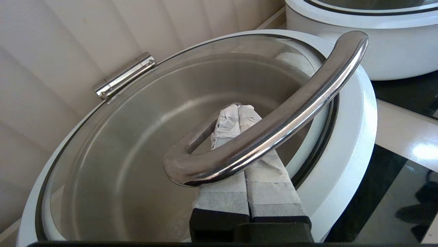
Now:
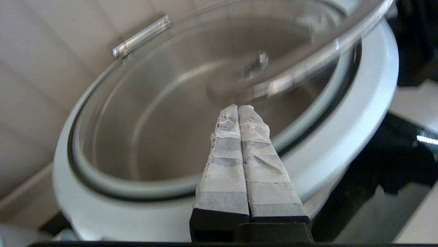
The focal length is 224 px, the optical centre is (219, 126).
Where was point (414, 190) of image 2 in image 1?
[405, 231]
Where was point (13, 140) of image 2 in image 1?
out of view
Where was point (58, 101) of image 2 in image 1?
[39, 143]
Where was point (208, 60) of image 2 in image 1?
[192, 99]
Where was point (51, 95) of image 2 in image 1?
[32, 138]
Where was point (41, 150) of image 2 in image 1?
[19, 194]
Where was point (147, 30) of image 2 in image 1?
[132, 70]
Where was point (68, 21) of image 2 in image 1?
[51, 65]
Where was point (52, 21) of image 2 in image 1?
[34, 67]
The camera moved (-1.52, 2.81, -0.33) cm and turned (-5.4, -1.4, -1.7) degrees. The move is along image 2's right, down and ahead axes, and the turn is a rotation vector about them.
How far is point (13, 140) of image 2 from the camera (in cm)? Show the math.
Same point in image 1: out of view, so can't triangulate
Depth by eye: about 36.8 cm
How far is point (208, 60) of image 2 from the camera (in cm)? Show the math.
Same point in image 1: (192, 99)
Lens distortion: small
With the camera's turn undone = (192, 99) rotated by (5.4, 1.4, 1.7) degrees = (198, 77)
Shift in y = 77 - 60 = 17 px
Pixels from centre = 77 - 126 = -49 px
Depth = (focal length * move down - pixels from centre * move ahead) / shift = (224 * 2.81 - (-49) * (-0.33)) / 17 = (629.44 - 16.17) / 17 = 613.27 / 17 = 36.1 cm
